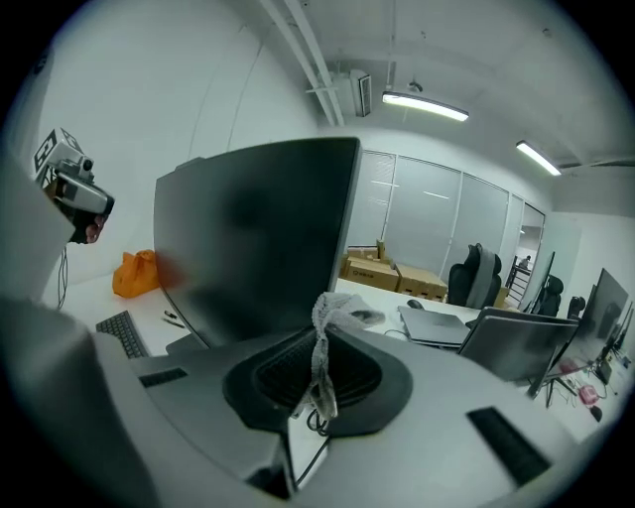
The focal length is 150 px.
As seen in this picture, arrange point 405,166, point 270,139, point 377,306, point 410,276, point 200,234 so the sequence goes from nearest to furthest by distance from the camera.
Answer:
1. point 200,234
2. point 377,306
3. point 270,139
4. point 410,276
5. point 405,166

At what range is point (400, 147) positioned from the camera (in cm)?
207.7

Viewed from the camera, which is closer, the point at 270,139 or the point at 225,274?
the point at 225,274

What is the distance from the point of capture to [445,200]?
2.03m

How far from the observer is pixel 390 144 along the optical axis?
2113 mm

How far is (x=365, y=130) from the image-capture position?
7.124 feet

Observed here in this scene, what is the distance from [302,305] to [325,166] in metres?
0.10

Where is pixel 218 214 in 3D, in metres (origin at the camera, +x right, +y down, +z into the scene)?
(-0.097, -0.037, 0.126)

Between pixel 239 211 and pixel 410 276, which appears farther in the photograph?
pixel 410 276

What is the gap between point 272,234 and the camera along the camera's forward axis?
104mm

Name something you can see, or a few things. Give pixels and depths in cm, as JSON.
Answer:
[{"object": "thin cloth", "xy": [319, 372], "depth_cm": 9.3}]

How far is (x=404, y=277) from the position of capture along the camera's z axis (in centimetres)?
184.4

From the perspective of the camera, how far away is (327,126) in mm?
2317

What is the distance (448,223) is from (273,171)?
3017mm

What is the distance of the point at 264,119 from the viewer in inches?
46.59

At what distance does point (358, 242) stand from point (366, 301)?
195.7 centimetres

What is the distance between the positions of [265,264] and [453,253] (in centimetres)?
314.1

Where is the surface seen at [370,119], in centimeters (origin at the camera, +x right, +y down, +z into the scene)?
(90.0, -238.7, 209.2)
